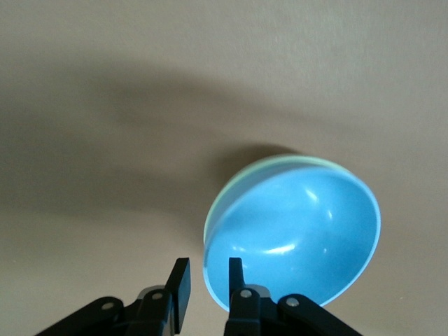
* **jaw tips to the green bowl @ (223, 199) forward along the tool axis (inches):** 1.9
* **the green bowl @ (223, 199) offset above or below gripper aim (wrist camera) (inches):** up: 1.4
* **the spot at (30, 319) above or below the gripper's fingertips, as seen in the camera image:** below
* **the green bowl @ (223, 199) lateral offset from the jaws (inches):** right: 0.3
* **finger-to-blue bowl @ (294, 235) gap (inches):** 4.5
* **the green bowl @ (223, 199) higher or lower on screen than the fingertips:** higher
